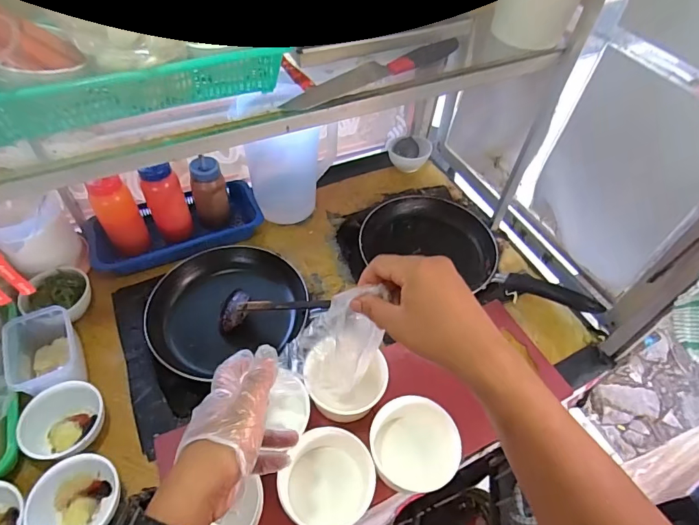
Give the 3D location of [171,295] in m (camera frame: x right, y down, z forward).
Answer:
(-0.270, 0.050, 0.658)

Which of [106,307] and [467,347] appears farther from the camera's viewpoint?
[106,307]

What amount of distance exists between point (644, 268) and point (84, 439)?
772mm

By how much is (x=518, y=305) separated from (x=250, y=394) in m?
0.508

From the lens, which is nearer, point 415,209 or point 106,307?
point 106,307

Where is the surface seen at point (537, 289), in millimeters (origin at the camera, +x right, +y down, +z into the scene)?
(297, 43, 683)

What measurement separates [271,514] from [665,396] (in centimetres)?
177.1

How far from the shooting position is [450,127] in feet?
2.902

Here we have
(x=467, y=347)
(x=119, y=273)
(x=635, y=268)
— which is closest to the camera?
(x=467, y=347)

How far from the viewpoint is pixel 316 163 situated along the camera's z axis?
0.775 metres

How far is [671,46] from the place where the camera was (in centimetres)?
49.4

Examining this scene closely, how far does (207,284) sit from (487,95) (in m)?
0.584

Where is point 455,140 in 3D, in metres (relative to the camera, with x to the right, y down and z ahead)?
(0.214, -0.246, 0.876)

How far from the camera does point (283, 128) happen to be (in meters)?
0.461

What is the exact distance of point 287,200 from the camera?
795 mm

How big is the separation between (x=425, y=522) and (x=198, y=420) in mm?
941

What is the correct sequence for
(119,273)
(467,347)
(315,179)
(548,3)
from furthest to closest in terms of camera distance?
1. (315,179)
2. (119,273)
3. (548,3)
4. (467,347)

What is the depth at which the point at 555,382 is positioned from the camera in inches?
25.15

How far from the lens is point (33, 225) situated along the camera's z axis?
2.027 ft

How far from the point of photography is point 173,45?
405mm

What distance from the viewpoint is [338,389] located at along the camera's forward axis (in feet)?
1.842

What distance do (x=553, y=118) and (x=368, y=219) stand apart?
0.340m

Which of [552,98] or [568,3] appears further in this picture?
[552,98]
